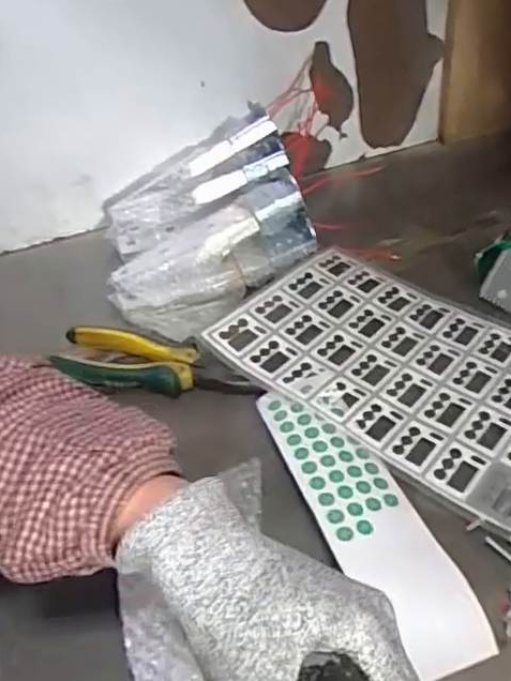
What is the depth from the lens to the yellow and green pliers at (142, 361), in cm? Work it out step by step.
Edge pixels: (49, 361), (257, 387)
True size across the line of sight ≈ 15.9 cm
Size in pixels = √((257 − 49)² + (387 − 361)²) = 210 px
Focal length ≈ 640 px
Depth = focal length × true size ÷ size in pixels = 640 × 15.9 ÷ 210 = 48.5 cm
